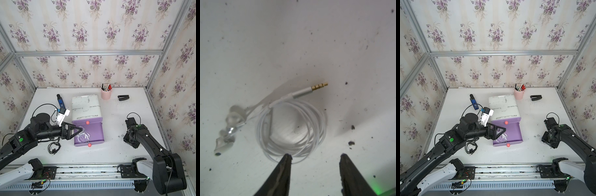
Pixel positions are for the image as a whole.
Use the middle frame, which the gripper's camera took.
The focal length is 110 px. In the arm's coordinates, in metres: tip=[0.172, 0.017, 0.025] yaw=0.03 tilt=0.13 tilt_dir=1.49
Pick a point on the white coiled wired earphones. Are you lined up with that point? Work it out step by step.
White coiled wired earphones: at (291, 128)
Where the gripper would land: (314, 142)
Offset right in the picture ≈ -0.023 m
Offset up in the picture ≈ 0.016 m
Picture right, in the arm's axes = (cos(yaw), sin(yaw)) = (cos(0.03), sin(0.03)) = (1.000, 0.030)
Picture up, in the arm's axes = (-sin(yaw), cos(yaw)) = (-0.030, 1.000)
Move = offset right · picture right + offset up · picture up = -0.023 · (1.000, 0.030) + 0.016 · (-0.030, 1.000) = (-0.023, 0.015) m
Target = tip + move = (0.172, 0.017) + (-0.023, 0.015) = (0.149, 0.032) m
Distance to move = √((-0.023)² + 0.015²) = 0.027 m
Lined up (within 0.02 m)? 0.027 ≥ 0.02, so no
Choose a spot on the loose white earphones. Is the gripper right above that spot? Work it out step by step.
Loose white earphones: at (267, 122)
Where the gripper would land: (314, 142)
Offset right in the picture ≈ -0.046 m
Offset up in the picture ≈ 0.022 m
Picture right, in the arm's axes = (cos(yaw), sin(yaw)) = (cos(0.03), sin(0.03)) = (1.000, 0.030)
Picture up, in the arm's axes = (-sin(yaw), cos(yaw)) = (-0.030, 1.000)
Move = offset right · picture right + offset up · picture up = -0.046 · (1.000, 0.030) + 0.022 · (-0.030, 1.000) = (-0.047, 0.021) m
Target = tip + move = (0.172, 0.017) + (-0.047, 0.021) = (0.125, 0.038) m
Distance to move = √((-0.047)² + 0.021²) = 0.051 m
Lined up (within 0.02 m)? 0.051 ≥ 0.02, so no
